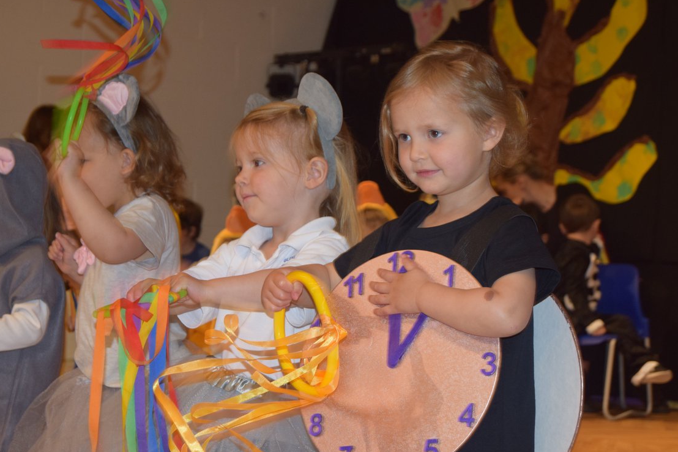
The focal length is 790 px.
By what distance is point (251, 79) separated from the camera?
22.2ft

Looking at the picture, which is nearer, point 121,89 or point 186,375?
point 186,375

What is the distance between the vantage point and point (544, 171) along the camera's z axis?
5526 mm

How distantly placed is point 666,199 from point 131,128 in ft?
14.1

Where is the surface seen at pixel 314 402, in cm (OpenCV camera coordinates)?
(-4, 31, 141)

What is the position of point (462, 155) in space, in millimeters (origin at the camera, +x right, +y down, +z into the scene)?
(231, -132, 1482)

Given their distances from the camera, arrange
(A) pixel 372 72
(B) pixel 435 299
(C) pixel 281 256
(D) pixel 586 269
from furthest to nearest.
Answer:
(A) pixel 372 72
(D) pixel 586 269
(C) pixel 281 256
(B) pixel 435 299

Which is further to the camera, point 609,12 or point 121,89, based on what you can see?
point 609,12

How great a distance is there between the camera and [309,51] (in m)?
7.20

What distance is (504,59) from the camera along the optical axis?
6.30 meters

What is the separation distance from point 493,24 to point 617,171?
1.57 meters

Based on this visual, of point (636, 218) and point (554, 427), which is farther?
point (636, 218)

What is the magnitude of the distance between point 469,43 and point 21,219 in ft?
4.88

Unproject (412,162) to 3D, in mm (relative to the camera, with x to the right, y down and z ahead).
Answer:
(138, -119, 1489)

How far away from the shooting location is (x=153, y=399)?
156cm

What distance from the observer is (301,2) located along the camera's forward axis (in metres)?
7.14

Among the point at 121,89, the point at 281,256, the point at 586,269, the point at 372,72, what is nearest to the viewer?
the point at 281,256

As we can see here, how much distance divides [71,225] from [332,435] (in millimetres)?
1615

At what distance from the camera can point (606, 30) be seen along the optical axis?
18.9 ft

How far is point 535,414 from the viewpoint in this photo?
1.45 meters

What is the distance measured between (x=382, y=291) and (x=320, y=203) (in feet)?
1.80

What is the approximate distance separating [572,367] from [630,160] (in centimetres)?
459

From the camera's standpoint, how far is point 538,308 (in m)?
1.50
